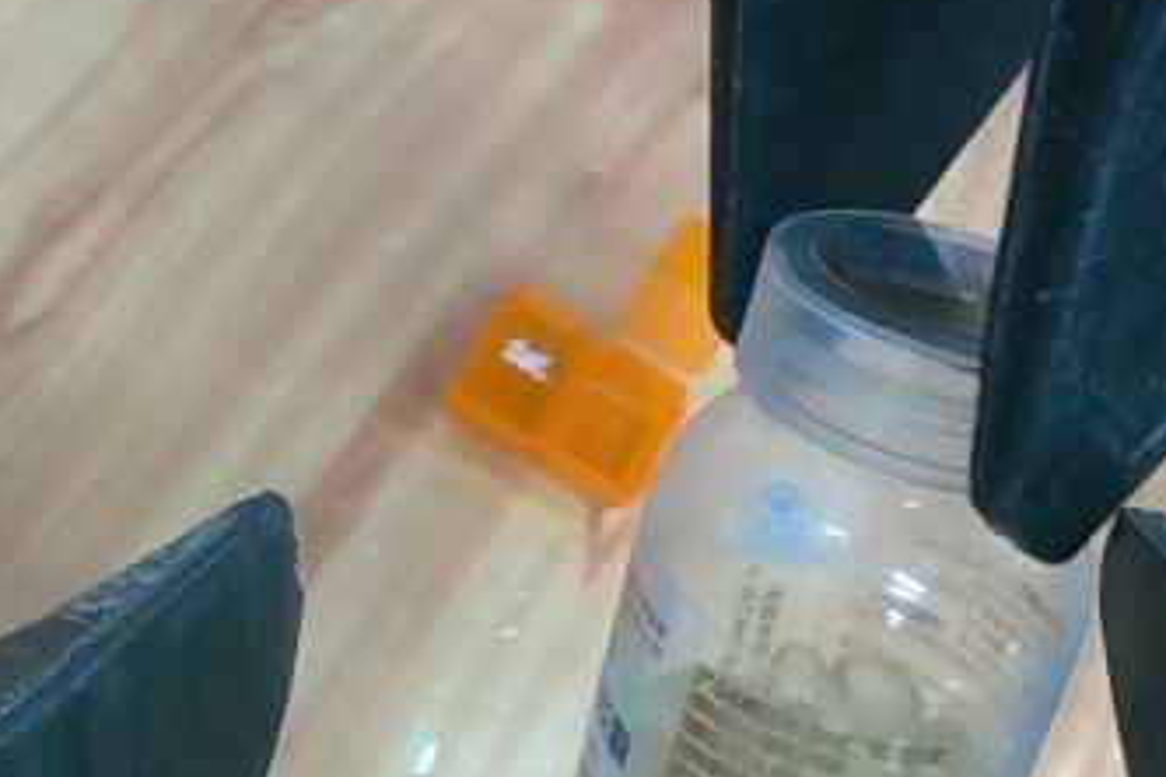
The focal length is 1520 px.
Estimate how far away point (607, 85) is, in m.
0.476
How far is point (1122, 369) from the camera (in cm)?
13.0
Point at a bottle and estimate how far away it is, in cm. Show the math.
Position in the image: (845, 638)
Endpoints: (628, 583), (1038, 746)
Span in the image = sqrt((1038 - 628)^2 + (746 - 583)^2) = 441 px
Physical span: about 4.6 cm
Depth = focal length * physical span / span in the image = 1520 * 4.6 / 441 = 15.9 cm
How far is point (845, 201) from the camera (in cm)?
17.2
